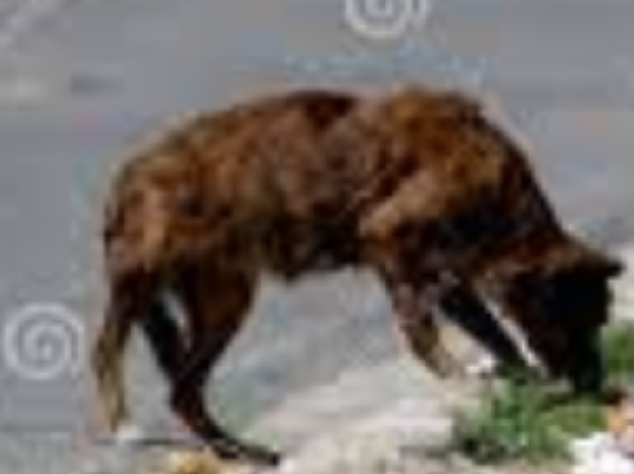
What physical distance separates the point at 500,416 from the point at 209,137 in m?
0.92

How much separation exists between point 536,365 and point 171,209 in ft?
3.70

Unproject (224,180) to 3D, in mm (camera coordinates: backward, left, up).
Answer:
(-12500, 208, 128)

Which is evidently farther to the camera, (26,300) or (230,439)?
(26,300)

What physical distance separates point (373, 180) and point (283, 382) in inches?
57.6

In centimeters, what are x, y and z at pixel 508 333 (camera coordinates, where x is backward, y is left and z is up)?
(-1335, -46, -23)

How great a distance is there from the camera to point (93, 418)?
13220mm

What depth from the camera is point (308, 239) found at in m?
12.6

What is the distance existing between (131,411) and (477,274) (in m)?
0.98

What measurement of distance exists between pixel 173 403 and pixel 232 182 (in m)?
0.59

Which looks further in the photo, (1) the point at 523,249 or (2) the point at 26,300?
(2) the point at 26,300

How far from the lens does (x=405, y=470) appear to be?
12.1 m

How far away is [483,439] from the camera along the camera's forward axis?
1246 centimetres

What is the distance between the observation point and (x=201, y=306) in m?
12.6

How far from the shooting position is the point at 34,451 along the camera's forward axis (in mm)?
12841

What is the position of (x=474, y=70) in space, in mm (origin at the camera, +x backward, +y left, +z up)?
(-21427, -609, 641)

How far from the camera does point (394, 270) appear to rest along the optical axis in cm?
1267

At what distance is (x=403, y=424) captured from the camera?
1274 centimetres

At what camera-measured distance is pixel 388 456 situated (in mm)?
12181

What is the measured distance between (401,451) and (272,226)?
0.65 m
